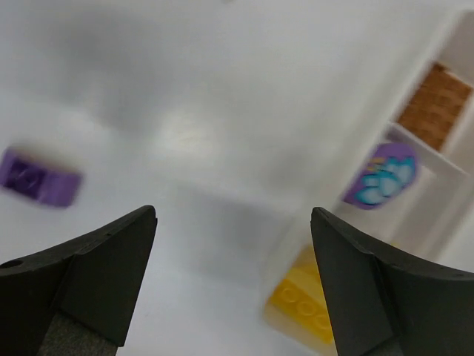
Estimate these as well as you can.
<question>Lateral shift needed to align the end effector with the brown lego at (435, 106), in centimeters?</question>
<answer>17.0 cm right</answer>
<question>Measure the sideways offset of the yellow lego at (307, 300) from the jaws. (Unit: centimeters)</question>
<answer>5.5 cm right</answer>
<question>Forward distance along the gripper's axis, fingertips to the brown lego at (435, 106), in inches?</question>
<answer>4.9 in</answer>
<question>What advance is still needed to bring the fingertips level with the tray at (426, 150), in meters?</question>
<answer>0.088 m</answer>
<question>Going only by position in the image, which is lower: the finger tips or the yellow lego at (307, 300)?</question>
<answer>the yellow lego at (307, 300)</answer>
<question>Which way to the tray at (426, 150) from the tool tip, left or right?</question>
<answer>right</answer>
